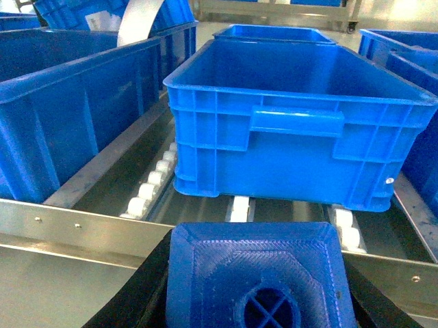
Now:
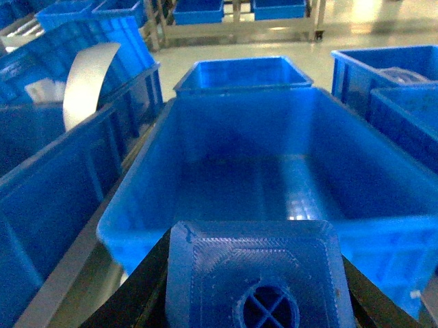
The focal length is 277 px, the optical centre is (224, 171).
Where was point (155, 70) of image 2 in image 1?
[193, 26]
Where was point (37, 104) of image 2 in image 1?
[94, 32]
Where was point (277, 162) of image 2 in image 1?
hidden
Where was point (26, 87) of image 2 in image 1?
[86, 16]
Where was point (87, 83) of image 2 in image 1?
[143, 14]
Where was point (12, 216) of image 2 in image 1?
[88, 88]
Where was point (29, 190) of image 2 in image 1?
[99, 75]
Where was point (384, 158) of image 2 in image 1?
[385, 84]
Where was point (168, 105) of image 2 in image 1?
[208, 42]
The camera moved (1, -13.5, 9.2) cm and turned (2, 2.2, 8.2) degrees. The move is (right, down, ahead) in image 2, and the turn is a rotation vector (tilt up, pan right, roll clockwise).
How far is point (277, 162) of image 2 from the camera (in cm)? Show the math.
Same point in image 1: hidden, so can't triangulate
Depth ≈ 61.3 cm
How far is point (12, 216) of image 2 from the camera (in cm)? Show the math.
Same point in image 1: (88, 88)
Lens distortion: small
Corrected for the turn = (88, 88) rotated by (-2, -2.2, -8.2) degrees = (66, 118)
Disparity in y = 118 - 216 = -98 px
Pixels from centre = 118 - 171 = -53 px
Depth = (focal length · move down - pixels from centre · move ahead) / disparity = (277 · (-13.5) - (-53) · 9.2) / (-98) = (-3739.5 - (-487.6)) / (-98) = -3251.9 / (-98) = 33.2 cm
